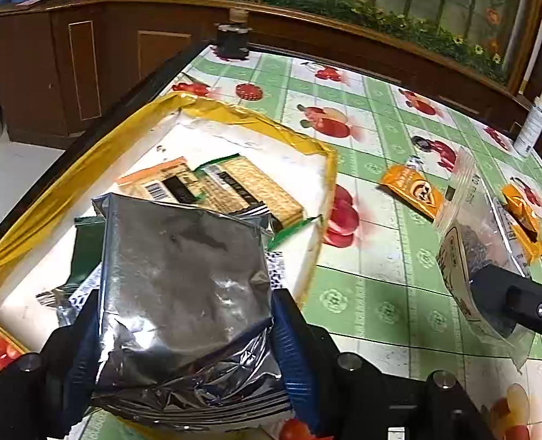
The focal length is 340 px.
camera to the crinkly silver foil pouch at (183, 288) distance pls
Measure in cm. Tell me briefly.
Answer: 10.3 cm from the camera.
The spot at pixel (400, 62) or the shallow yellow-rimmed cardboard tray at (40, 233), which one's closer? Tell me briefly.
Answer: That's the shallow yellow-rimmed cardboard tray at (40, 233).
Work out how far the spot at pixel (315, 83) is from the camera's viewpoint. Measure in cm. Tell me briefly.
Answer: Close to 55.4 cm.
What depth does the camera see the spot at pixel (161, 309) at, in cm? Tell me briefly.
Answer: 9.6 cm or so.
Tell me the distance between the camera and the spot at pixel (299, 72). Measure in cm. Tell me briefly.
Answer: 57.7 cm from the camera.
